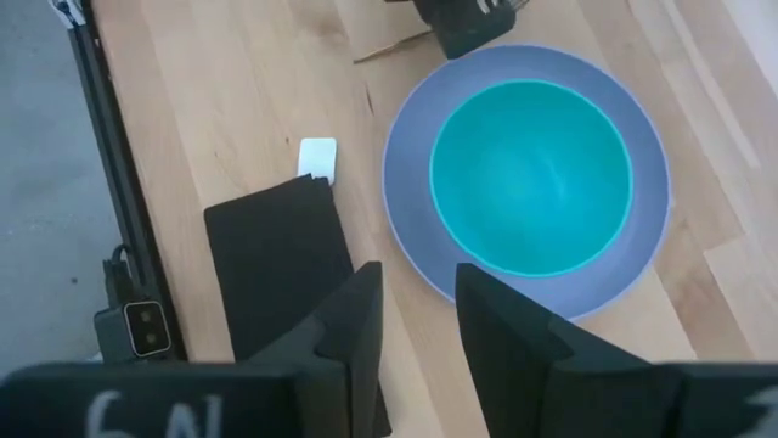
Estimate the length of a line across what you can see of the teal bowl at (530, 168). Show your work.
Physical size ≈ 15.2 cm
Edge pixels: (530, 80), (530, 275)
Apparent size = 275 − 80 = 195 px
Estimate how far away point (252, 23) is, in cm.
40.6
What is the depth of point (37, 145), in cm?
121.0
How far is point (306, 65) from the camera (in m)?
0.40
